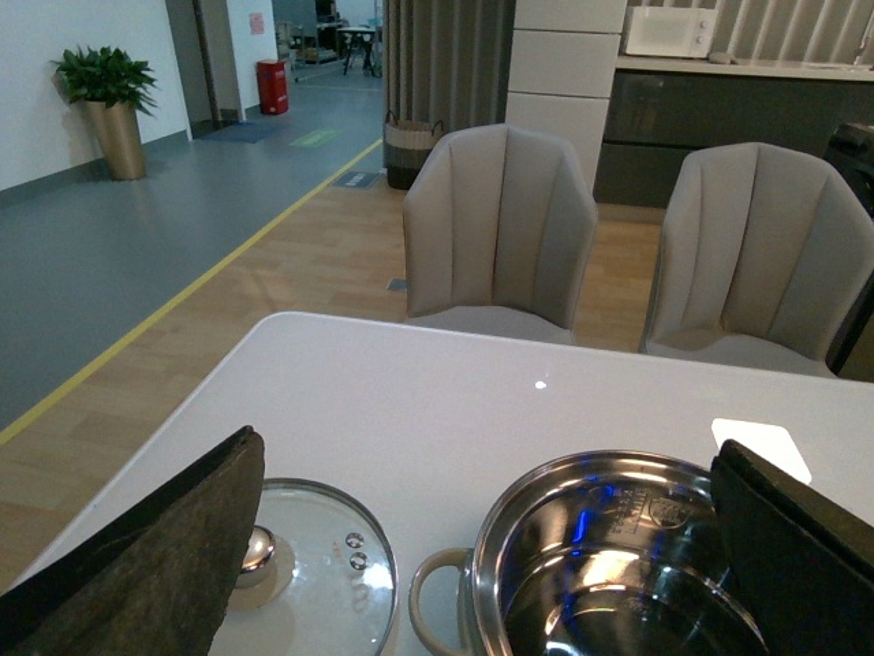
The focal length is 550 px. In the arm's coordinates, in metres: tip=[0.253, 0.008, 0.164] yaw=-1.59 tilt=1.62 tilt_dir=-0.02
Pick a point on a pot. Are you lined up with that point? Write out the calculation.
Pot: pixel (499, 535)
Going straight down, the gripper lands: below the image
Error right in the image ~ 0.039 m
Error up in the image ~ 0.171 m
Image right, in the arm's axes = (cos(yaw), sin(yaw)) = (cos(-1.59), sin(-1.59)) = (-0.019, -1.000)
Image up, in the arm's axes = (-sin(yaw), cos(yaw)) = (1.000, -0.019)
Move = error right * image right + error up * image up = 0.039 * (-0.019, -1.000) + 0.171 * (1.000, -0.019) = (0.170, -0.042) m
Goal = tip + move = (0.253, 0.008) + (0.170, -0.042) = (0.423, -0.034) m
Distance to move = sqrt(0.170**2 + (-0.042)**2) = 0.175 m
Lined up (within 0.02 m)? 0.175 >= 0.02, so no
